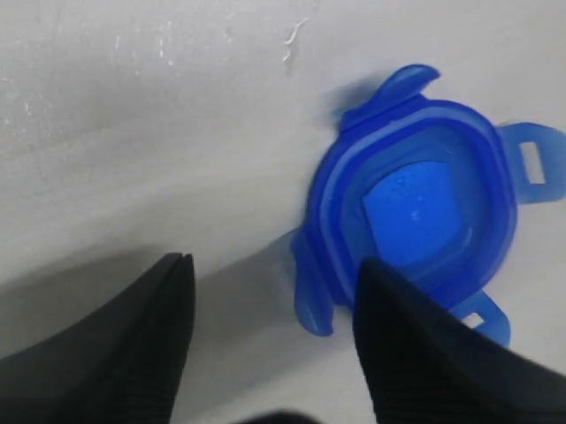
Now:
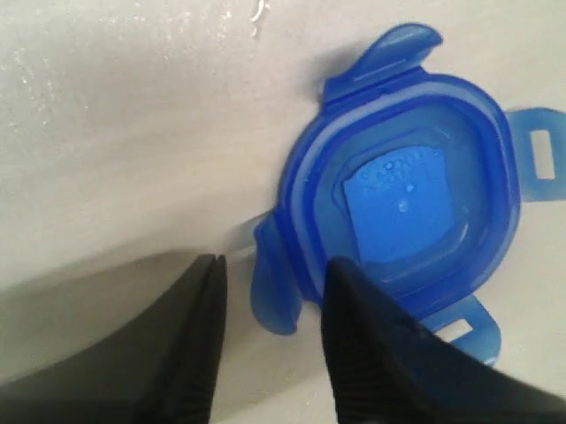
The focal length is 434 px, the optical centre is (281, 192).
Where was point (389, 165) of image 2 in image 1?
[401, 180]
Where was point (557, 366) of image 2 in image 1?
[562, 351]
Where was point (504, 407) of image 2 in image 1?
on the gripper
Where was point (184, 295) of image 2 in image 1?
on the gripper
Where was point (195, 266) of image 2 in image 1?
on the gripper
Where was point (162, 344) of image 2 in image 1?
on the gripper
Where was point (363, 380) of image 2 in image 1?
on the gripper
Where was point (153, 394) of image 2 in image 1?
on the gripper
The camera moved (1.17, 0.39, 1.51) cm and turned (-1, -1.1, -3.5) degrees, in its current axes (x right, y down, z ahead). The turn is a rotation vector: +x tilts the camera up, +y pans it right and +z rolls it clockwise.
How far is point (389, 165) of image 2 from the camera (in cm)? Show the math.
In image 1: (401, 180)
Lens distortion: small
Corrected for the turn = (401, 180) rotated by (1, 1.1, 3.5) degrees = (411, 180)
Parallax in x = 411 - 389 = 22 px
Pixels from centre = 411 - 281 = 130 px
Depth = (focal length × move right - pixels from centre × move ahead) / parallax = (434 × 1.17 - 130 × 1.51) / 22 = (507.78 - 196.3) / 22 = 311.48 / 22 = 14.2 cm
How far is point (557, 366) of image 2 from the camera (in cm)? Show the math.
In image 1: (562, 351)
Lens distortion: small
Corrected for the turn = (562, 351) rotated by (1, 1.1, 3.5) degrees = (562, 362)
Parallax in x = 562 - 557 = 5 px, too small to triangulate
Depth ≈ 18.8 cm
